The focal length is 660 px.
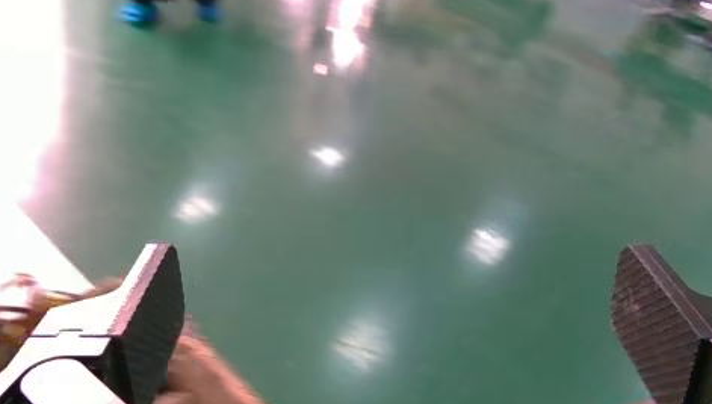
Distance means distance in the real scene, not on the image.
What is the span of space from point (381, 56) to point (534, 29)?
126.2cm

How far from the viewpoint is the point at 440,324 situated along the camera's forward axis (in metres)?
1.845

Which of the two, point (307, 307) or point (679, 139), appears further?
point (679, 139)

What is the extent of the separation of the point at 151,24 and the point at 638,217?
2.307 meters

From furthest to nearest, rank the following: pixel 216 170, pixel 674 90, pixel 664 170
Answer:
1. pixel 674 90
2. pixel 664 170
3. pixel 216 170

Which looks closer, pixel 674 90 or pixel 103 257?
pixel 103 257

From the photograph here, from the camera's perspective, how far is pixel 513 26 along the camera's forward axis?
3.988m

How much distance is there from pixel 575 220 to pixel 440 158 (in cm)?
55.3

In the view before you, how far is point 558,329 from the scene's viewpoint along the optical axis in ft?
6.269

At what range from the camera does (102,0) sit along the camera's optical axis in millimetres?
3242

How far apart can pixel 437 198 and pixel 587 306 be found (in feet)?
2.076

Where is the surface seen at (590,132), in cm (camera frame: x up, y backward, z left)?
(31.6, -302.1, -106.8)

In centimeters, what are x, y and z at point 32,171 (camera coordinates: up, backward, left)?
(9.5, -208.4, 102.7)

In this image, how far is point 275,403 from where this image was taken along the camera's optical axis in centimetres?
153.8

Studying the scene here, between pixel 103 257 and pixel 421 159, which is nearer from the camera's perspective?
pixel 103 257

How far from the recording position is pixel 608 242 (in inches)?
91.29

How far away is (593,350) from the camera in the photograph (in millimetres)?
1858

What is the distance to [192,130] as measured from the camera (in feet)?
7.983

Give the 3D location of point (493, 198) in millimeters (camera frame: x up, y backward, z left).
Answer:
(10, -2416, -501)

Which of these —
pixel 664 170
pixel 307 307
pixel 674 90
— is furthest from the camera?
pixel 674 90

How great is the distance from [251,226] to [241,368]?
560 mm

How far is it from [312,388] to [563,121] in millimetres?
1996

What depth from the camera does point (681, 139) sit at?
3145 mm
